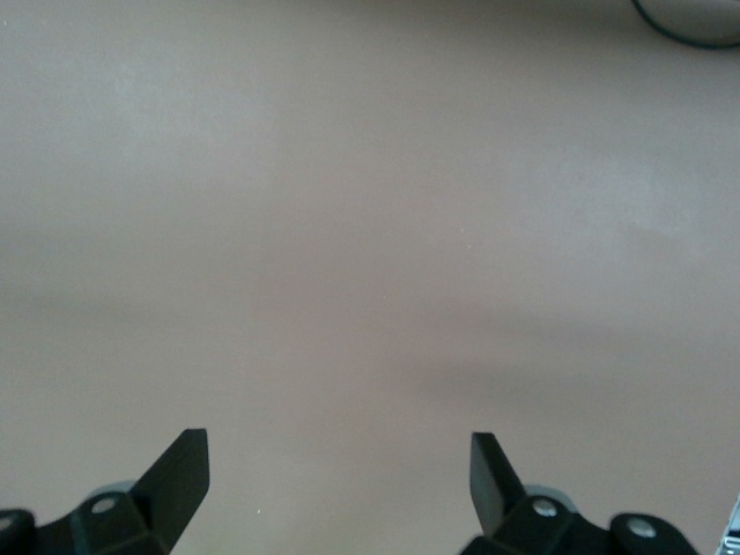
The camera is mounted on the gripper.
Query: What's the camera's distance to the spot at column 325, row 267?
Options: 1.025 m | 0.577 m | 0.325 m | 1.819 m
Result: 0.577 m
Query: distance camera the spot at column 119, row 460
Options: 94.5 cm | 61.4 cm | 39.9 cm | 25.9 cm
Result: 61.4 cm
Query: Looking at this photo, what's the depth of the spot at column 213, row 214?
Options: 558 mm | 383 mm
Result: 558 mm
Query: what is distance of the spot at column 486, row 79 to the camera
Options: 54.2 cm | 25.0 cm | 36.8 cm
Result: 54.2 cm
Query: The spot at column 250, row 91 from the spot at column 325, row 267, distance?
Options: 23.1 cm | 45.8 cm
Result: 23.1 cm
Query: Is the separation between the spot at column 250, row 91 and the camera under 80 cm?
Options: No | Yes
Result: Yes
